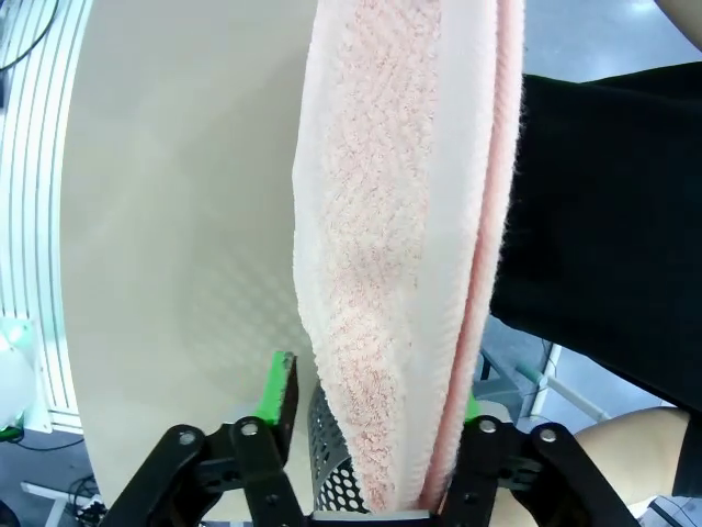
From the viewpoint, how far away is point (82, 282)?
43.3 centimetres

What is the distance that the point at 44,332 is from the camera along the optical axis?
553mm

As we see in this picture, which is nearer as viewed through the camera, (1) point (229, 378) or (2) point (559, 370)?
(1) point (229, 378)

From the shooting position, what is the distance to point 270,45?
1.408 feet

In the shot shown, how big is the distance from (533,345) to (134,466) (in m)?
1.814

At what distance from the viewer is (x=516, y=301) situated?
0.535 metres

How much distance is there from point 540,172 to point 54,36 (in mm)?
793

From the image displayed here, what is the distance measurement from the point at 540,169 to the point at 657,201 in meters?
0.180

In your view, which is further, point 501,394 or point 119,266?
point 501,394

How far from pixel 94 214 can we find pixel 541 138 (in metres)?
0.587

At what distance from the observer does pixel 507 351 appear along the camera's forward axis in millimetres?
1788

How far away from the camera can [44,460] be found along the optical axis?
4.402 feet

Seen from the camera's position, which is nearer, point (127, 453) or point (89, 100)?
point (89, 100)

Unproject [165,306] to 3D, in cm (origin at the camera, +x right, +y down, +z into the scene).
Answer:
(-24.2, 4.5, 47.2)

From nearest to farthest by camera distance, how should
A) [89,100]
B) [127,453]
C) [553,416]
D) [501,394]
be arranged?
[89,100] < [127,453] < [501,394] < [553,416]

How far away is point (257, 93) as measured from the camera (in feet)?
1.448

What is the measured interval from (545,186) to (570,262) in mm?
105

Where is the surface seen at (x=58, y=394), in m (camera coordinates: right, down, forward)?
(-0.560, 0.234, 0.583)

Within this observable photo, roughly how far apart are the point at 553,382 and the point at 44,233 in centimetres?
211.0

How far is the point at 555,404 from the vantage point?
6.146ft

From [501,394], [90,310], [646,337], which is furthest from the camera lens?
[501,394]

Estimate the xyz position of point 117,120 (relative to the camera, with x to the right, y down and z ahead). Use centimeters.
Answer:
(-28.7, -18.5, 40.1)

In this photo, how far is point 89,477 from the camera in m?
1.406
